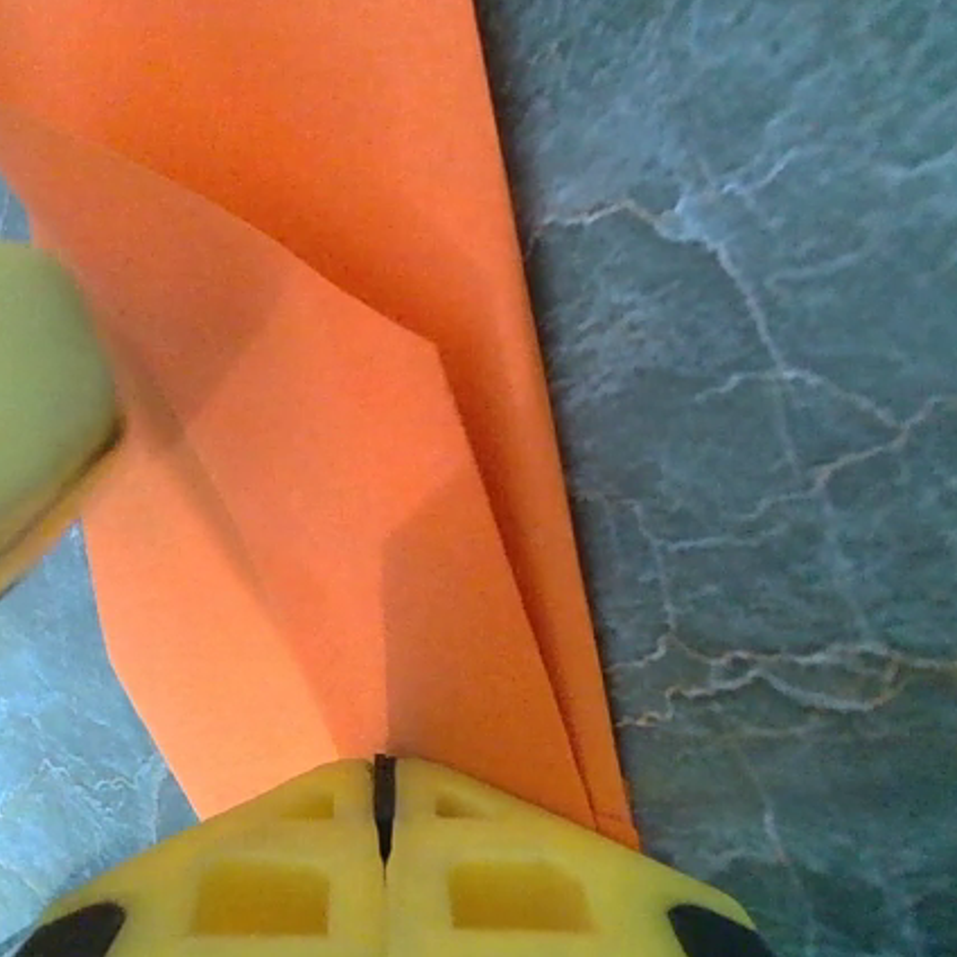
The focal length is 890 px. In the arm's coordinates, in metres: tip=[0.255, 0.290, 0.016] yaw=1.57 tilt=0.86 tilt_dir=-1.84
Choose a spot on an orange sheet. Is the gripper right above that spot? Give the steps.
Orange sheet: pixel (242, 132)
Spot straight below the gripper: (414, 798)
Error right in the picture ≈ -0.022 m
Error up in the picture ≈ 0.069 m
Picture right, in the arm's axes = (cos(yaw), sin(yaw)) = (cos(1.57), sin(1.57)) = (0.001, 1.000)
Picture up, in the arm's axes = (-sin(yaw), cos(yaw)) = (-1.000, 0.001)
Move = error right × picture right + error up × picture up = -0.022 × (0.001, 1.000) + 0.069 × (-1.000, 0.001) = (-0.069, -0.022) m
Target = tip + move = (0.255, 0.290) + (-0.069, -0.022) = (0.186, 0.268) m
Length of the move = √((-0.069)² + (-0.022)²) = 0.072 m
Lined up (within 0.02 m)? 0.072 ≥ 0.02, so no
